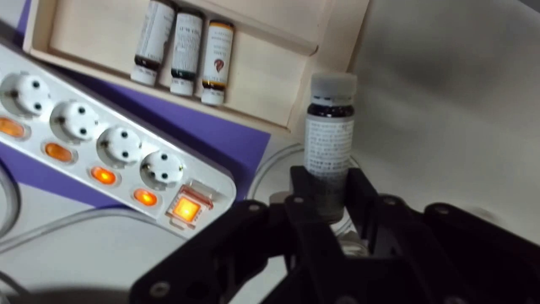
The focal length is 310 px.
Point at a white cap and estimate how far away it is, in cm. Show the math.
Location: (212, 97)
Edge pixels: (201, 96), (224, 98)
Size in the image = √((224 - 201)² + (98 - 96)²) = 23 px
Physical size ≈ 2.2 cm
Depth = focal length · physical size / size in the image = 310 · 2.2 / 23 = 29.7 cm
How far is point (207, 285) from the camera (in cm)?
8.4
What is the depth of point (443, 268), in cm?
8.1
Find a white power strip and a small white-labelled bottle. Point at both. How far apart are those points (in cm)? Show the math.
White power strip: at (66, 127), depth ≈ 28.5 cm
Small white-labelled bottle: at (220, 28), depth ≈ 29.2 cm
Gap in the image plane ≈ 16.9 cm
Depth gap = 29.2 - 28.5 = 0.7 cm
Straight-line distance = √(gap in the image plane² + depth gap²) = √(16.9² + 0.7²) = 16.9 cm
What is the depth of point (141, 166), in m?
0.29
